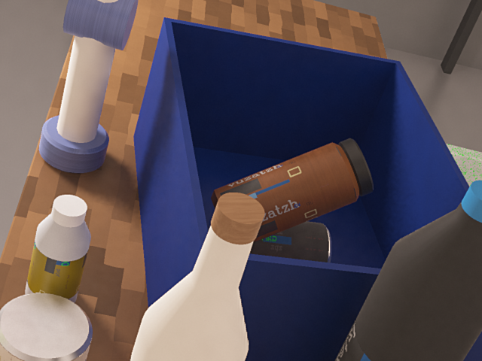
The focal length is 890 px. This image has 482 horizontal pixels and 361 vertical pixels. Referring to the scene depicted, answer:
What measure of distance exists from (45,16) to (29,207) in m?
1.957

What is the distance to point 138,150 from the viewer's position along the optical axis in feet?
3.468

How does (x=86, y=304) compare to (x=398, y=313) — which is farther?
(x=86, y=304)

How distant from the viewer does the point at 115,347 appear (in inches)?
32.59

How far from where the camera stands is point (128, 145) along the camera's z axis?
42.96 inches

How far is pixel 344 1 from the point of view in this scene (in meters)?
3.206

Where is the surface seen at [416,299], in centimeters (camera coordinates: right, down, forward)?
(12.6, 8.6, 63.7)

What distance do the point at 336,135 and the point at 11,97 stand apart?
1.456 m

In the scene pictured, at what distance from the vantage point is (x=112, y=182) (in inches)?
40.33

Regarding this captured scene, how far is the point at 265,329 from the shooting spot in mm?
769

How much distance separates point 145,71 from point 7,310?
541 mm

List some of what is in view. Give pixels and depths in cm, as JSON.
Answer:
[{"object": "bottle", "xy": [60, 250], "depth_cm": 79.5}]

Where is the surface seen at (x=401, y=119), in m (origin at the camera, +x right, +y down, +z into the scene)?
(0.191, -0.072, 1.056)

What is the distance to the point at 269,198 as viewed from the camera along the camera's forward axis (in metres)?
0.849

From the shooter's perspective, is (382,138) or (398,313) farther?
(382,138)

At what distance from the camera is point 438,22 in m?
3.280

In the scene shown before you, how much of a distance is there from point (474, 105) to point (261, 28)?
1864 millimetres

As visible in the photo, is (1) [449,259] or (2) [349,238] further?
(2) [349,238]
